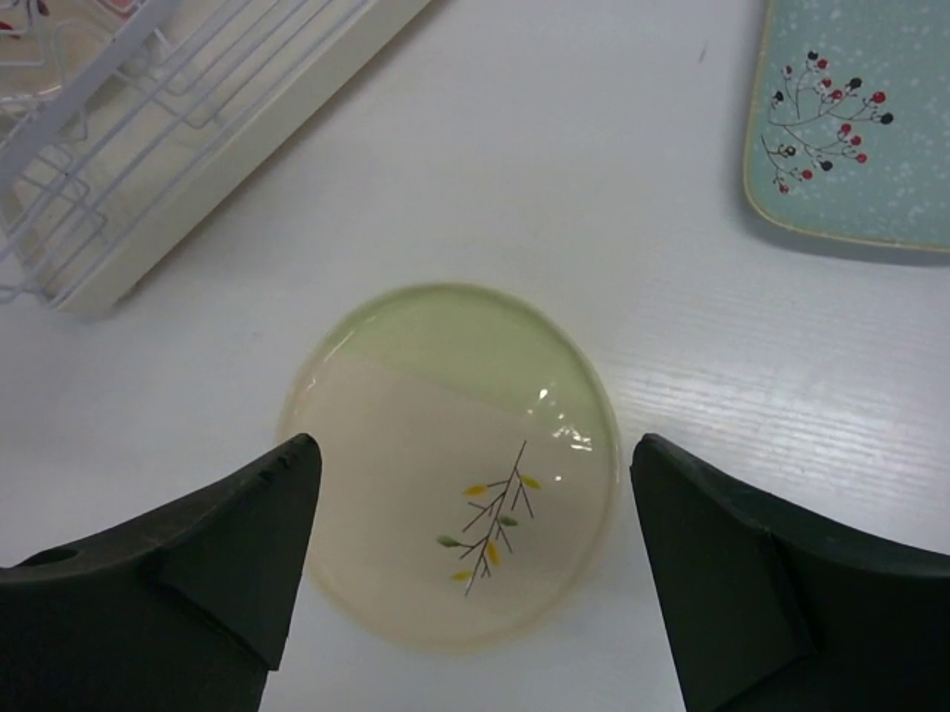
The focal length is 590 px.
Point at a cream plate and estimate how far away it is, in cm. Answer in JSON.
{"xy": [460, 422], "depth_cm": 34.2}
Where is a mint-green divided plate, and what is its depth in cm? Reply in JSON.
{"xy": [849, 122], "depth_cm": 29.5}
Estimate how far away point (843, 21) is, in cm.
30.0
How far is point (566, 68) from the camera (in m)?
0.352
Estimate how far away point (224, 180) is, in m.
0.380
